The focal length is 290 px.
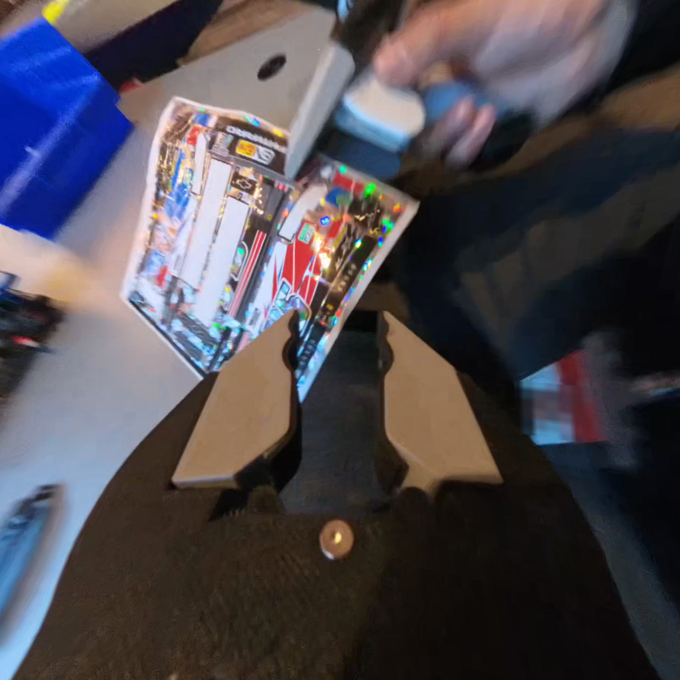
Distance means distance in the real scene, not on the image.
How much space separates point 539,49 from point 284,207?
0.510ft

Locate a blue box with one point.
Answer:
[47,121]

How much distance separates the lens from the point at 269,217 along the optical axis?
166 mm

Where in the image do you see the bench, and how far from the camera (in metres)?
(92,386), 0.227 metres

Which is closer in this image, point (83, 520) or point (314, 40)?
point (83, 520)

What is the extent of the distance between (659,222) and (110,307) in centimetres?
44.4

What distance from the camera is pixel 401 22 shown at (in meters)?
0.162

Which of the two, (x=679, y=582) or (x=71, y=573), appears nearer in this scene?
(x=71, y=573)

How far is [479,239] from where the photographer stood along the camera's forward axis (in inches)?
10.37

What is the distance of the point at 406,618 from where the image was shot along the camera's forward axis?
0.041 m

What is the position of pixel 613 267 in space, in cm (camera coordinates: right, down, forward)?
(20.3, -5.4, 21.2)

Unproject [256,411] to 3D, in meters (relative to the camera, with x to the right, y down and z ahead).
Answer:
(-0.023, 0.020, 0.079)

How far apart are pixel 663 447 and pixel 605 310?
4.48 inches

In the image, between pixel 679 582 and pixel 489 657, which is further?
pixel 679 582

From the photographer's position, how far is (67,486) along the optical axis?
19.9cm

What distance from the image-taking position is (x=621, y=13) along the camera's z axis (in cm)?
14.5

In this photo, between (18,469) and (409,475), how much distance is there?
31.8cm

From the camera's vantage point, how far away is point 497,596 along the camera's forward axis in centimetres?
4.3

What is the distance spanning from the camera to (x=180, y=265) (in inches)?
7.93
